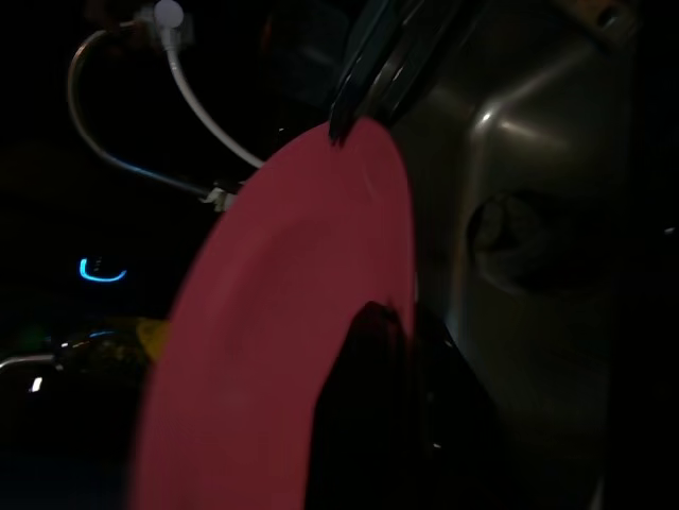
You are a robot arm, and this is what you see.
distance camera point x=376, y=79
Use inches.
5.4 in
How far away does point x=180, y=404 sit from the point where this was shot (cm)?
21.7 cm
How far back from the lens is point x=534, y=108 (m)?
0.536 m
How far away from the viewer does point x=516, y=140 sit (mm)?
565 mm
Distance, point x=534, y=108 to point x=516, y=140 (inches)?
1.8 in
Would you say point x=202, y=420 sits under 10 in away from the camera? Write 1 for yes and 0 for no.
1
